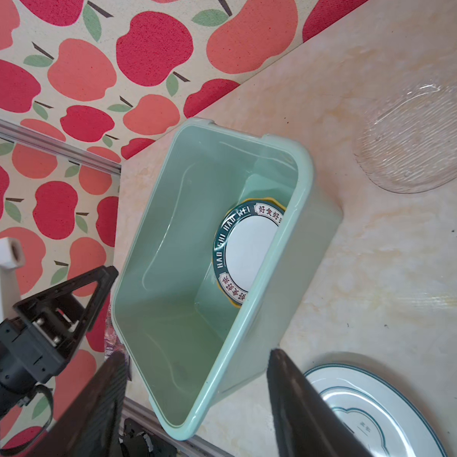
How far do I shift left or right to line up with the mint-green plastic bin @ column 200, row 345? Use a full sentence.
The left/right displacement of the mint-green plastic bin relative to the tool tip is 0.5 inches right.

How far sideways must you move the gripper to be aligned with the lettered plate @ column 378, row 414? Use a full sentence.
Centering the tool tip on the lettered plate @ column 378, row 414 calls for a sideways translation of 9.1 inches right.

With 10 inches more along my pointing direction, would I still be short of the lettered plate @ column 378, row 414?
No

image from the wrist: is it up or down to get on the lettered plate @ column 378, row 414
Use a full sentence.
In the wrist camera image, pointing straight at the lettered plate @ column 378, row 414 requires the gripper to move down.

How far away along the pointing direction is the mint-green plastic bin from the gripper fingertips? Use a full sentence.
Ignoring sideways offset, the mint-green plastic bin is ahead of the fingertips along the tool axis by 10.4 inches.

